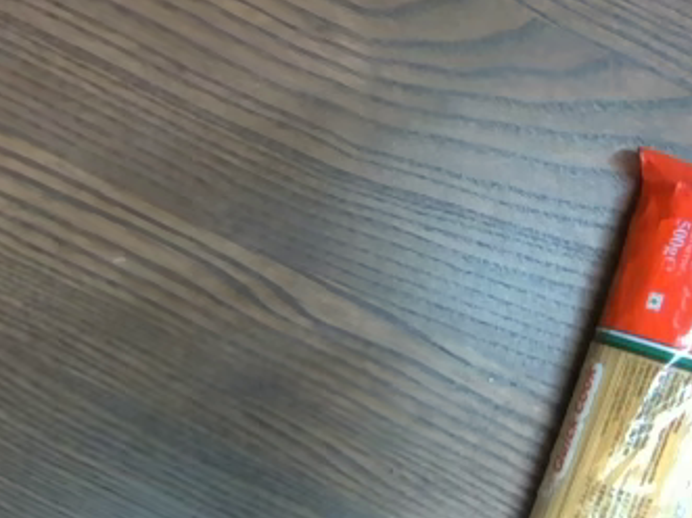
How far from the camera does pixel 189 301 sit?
9.96 inches

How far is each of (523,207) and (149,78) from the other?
0.483ft

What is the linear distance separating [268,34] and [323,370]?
12.7 centimetres

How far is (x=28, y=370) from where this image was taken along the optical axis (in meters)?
0.251

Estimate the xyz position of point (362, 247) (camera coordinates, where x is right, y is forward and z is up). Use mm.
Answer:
(6, 255, 4)

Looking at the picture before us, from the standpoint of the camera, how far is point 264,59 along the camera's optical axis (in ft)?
0.841

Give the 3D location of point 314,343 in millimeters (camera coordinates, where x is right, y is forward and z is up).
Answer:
(-12, 253, -32)

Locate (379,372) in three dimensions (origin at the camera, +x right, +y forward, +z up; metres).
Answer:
(0.012, 0.253, -0.043)

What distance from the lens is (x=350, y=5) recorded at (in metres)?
0.258

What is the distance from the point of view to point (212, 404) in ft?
0.826

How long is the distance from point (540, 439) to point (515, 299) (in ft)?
0.177

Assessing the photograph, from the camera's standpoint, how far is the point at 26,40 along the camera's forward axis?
0.255m

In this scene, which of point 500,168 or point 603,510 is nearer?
point 603,510

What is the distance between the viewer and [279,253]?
0.254 meters

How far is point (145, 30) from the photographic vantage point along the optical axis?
0.840 feet

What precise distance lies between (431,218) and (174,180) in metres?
0.097

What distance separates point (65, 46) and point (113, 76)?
0.069ft

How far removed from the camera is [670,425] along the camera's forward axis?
0.221 m

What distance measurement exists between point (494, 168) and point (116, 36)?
149 mm
